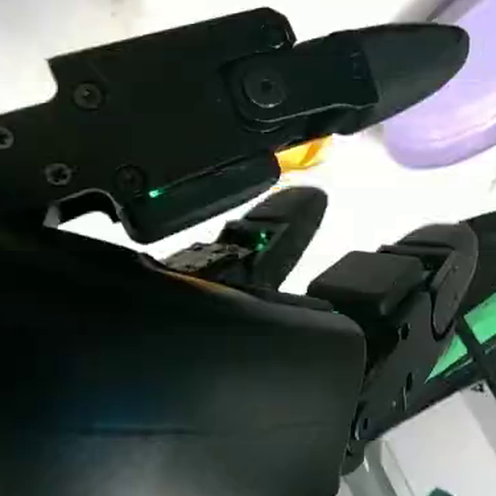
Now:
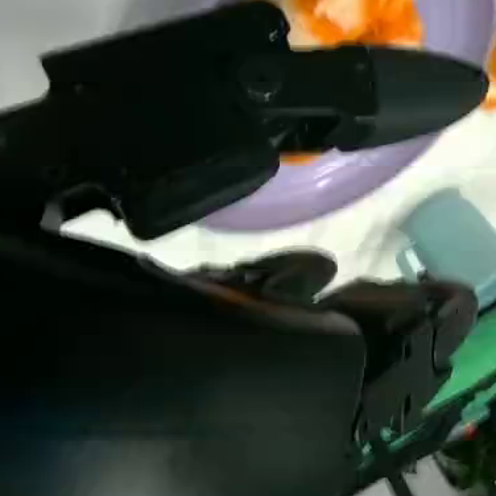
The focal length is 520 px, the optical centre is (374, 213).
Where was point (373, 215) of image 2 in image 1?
[494, 156]
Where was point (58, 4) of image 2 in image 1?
[358, 25]
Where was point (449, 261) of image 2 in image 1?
out of view
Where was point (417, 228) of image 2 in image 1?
out of view
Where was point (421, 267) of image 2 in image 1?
out of view
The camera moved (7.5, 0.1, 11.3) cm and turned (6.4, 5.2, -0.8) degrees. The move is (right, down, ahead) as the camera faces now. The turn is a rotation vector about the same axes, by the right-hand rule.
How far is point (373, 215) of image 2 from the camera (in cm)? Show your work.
Match in image 1: (494, 156)
Lens distortion: small
Without the rotation = (494, 156) rotated by (-6.4, -5.2, 0.8) degrees = (445, 216)
Parallax in x = 445 - 373 = 72 px
Pixels from centre = 445 - 374 = 71 px
Depth = (focal length · move right - pixels from centre · move ahead) / parallax = (520 · 7.5 - 71 · 11.3) / 72 = (3900 - 802.3) / 72 = 3097.7 / 72 = 43.0 cm
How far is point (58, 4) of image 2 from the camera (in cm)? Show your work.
Match in image 1: (358, 25)
Lens distortion: too large to triangulate
Estimated depth ≈ 17.6 cm
